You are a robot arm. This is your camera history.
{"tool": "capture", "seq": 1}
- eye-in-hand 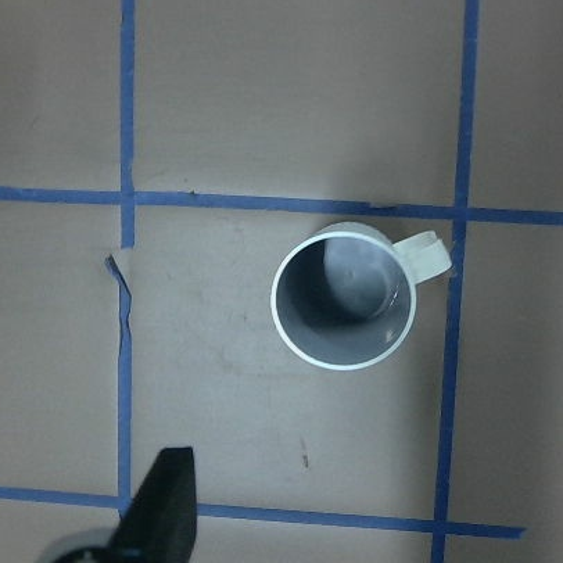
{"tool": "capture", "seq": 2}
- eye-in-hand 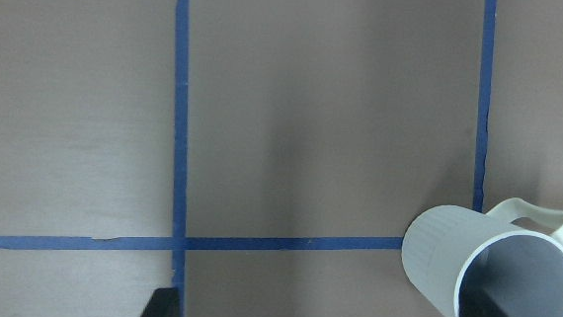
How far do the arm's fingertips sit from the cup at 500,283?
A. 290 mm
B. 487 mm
A
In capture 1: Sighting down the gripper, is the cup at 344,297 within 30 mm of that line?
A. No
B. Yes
B
